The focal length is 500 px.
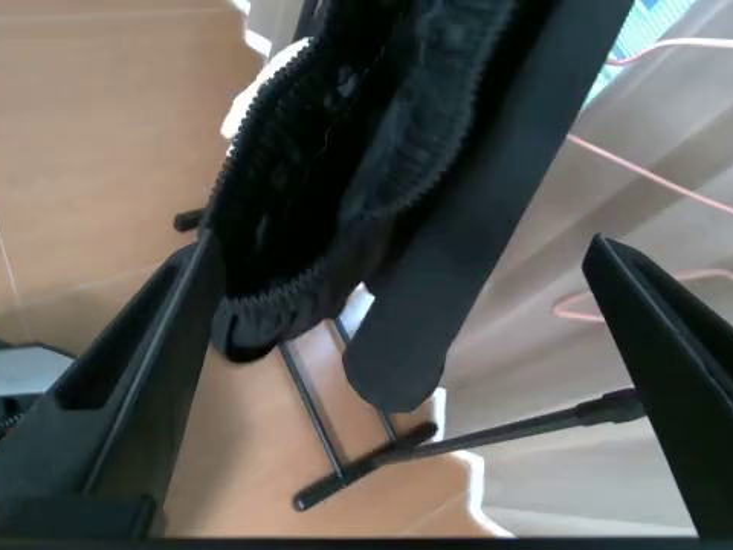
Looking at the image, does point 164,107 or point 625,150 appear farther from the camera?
point 164,107

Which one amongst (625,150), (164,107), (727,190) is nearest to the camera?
(727,190)

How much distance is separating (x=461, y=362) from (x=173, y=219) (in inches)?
31.74

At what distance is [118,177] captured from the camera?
1.264 metres

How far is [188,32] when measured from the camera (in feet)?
4.940

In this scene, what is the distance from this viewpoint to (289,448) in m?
1.164

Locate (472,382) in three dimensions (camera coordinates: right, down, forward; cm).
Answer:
(26.6, 26.9, 123.2)

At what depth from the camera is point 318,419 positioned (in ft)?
3.962

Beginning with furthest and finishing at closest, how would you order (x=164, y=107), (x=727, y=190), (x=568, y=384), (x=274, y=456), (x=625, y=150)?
(x=164, y=107)
(x=274, y=456)
(x=568, y=384)
(x=625, y=150)
(x=727, y=190)

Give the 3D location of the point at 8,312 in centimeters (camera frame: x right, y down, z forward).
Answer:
(-77.7, 8.1, 106.7)

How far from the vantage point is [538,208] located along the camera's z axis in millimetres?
810

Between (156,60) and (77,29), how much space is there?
0.724 ft

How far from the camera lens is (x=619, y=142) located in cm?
65.2

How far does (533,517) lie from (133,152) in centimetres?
132.7

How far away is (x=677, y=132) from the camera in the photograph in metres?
0.611

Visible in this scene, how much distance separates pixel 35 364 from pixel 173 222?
503mm

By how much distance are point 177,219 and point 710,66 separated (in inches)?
44.77

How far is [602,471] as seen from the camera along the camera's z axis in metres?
0.914

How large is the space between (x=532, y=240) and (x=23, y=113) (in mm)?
1262

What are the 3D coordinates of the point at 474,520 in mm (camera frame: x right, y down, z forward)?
(271, 615, 1228)

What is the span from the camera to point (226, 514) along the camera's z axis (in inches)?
42.24

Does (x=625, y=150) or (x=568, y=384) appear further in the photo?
(x=568, y=384)
